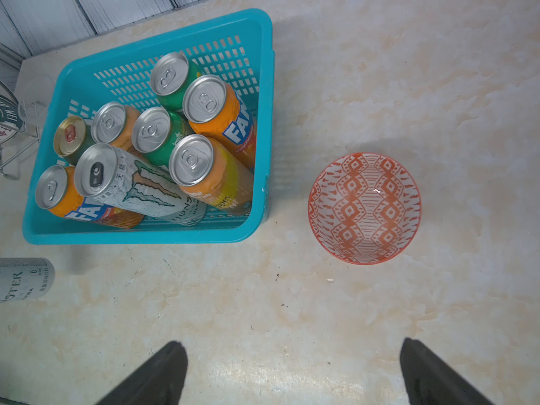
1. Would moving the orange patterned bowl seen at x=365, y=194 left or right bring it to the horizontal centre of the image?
left
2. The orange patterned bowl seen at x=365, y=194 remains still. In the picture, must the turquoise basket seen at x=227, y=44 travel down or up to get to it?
down
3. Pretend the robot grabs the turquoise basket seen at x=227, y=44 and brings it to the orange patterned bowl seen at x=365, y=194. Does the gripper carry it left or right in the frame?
right
